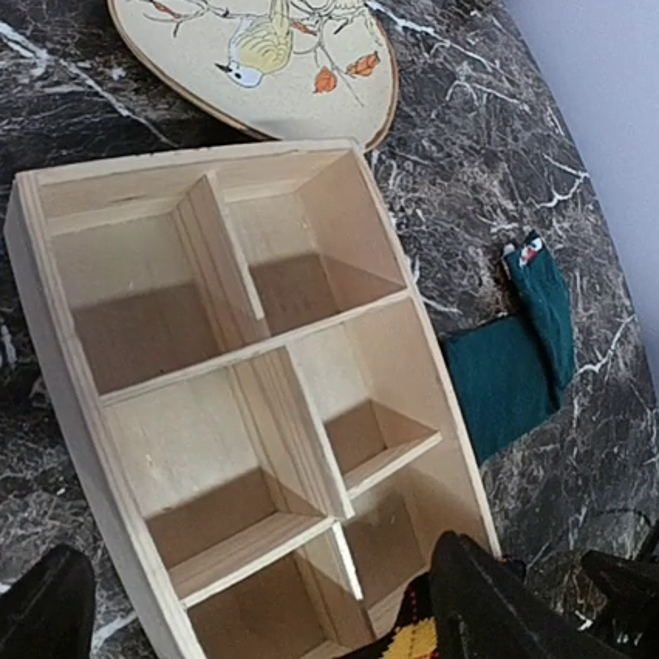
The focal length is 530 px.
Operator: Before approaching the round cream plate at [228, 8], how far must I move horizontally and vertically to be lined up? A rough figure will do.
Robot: 0.02 meters left and 0.12 meters up
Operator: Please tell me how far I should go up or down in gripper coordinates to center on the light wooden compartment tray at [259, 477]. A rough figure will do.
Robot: 0.09 meters down
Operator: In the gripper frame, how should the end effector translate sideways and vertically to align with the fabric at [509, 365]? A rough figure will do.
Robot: 0.18 meters right and 0.10 meters down
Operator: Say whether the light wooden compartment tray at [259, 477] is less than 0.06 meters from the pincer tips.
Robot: no
